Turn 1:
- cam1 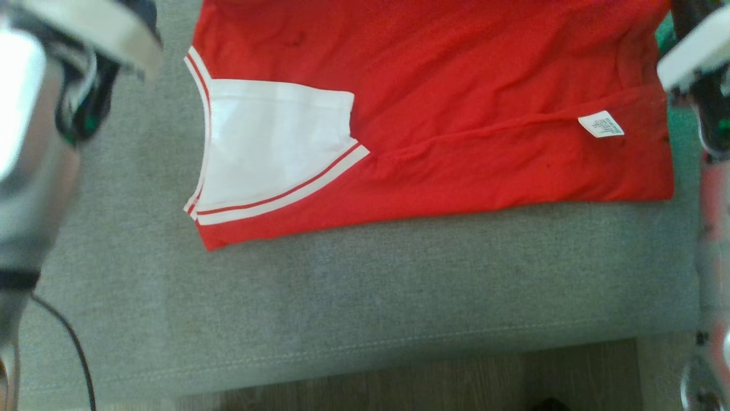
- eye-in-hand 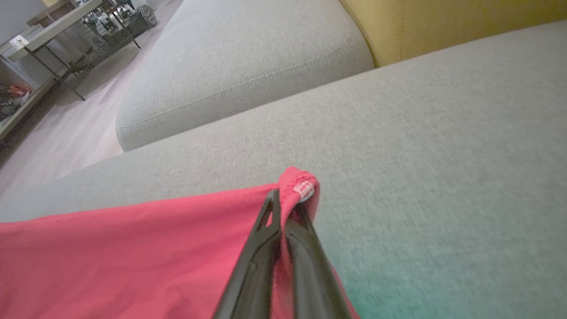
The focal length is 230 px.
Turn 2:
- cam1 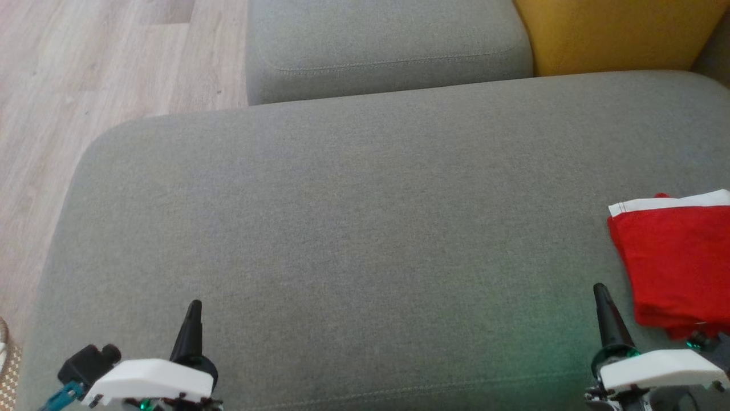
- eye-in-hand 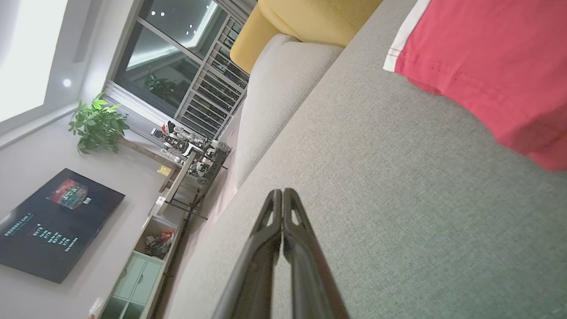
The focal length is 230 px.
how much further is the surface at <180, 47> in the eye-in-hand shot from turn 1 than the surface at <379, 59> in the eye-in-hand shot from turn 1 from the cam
12.0 centimeters

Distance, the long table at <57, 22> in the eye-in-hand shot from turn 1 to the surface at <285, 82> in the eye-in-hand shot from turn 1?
220.1 centimeters

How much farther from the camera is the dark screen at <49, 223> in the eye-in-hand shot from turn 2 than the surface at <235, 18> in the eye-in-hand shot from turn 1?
161.9 centimeters

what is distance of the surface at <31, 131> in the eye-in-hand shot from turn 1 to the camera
178.6 centimeters

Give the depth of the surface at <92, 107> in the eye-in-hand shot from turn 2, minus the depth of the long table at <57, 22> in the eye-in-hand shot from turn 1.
159.7 centimeters

